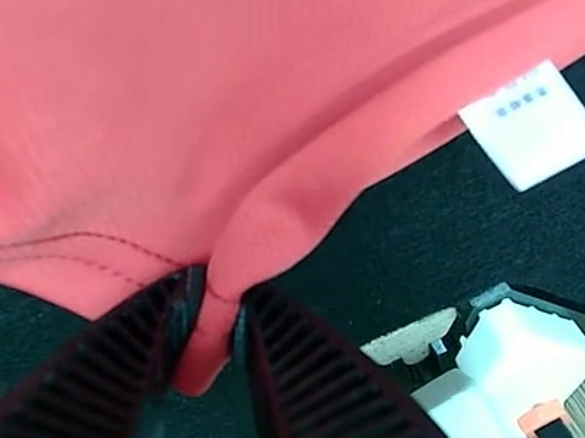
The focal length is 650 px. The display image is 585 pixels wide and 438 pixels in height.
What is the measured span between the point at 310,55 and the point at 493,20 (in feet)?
0.11

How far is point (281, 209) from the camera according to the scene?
0.404 ft

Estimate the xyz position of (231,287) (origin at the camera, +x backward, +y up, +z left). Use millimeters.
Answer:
(-124, -13, 12)

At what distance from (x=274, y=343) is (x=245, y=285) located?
1.9 centimetres

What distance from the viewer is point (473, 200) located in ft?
0.50

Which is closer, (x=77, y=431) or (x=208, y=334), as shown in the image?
(x=77, y=431)

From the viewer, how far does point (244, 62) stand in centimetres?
11.0

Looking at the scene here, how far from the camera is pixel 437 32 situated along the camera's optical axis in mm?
115

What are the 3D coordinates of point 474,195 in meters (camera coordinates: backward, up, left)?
(-0.151, 0.006, -0.042)

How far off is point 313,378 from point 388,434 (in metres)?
0.01

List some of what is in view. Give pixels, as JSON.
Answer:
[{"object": "white label", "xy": [533, 124]}, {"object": "red shirt", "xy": [186, 32]}]

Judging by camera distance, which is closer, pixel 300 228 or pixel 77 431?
pixel 77 431

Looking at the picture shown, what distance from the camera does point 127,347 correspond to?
0.10 metres

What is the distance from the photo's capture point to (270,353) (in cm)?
10.4

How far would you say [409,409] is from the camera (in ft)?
0.30

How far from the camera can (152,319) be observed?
11.4cm

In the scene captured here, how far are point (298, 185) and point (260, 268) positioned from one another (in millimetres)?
18
